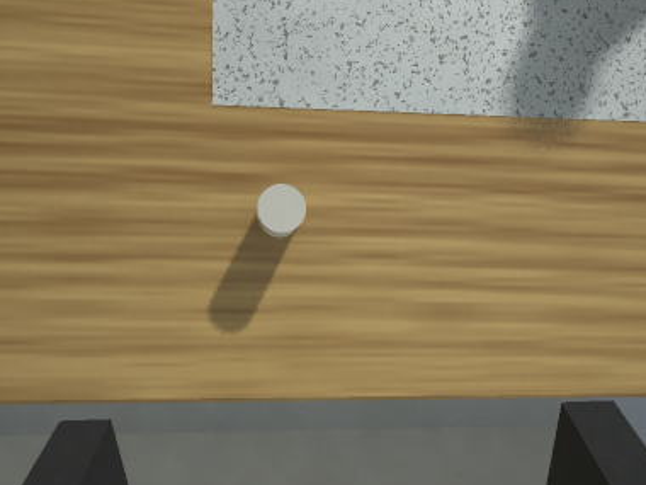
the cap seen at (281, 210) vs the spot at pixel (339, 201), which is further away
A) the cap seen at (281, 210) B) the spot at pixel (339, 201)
B

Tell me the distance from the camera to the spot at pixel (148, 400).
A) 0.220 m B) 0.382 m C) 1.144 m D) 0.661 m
A

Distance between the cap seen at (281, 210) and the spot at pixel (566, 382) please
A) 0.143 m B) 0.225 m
A

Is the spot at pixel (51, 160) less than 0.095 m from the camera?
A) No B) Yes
A

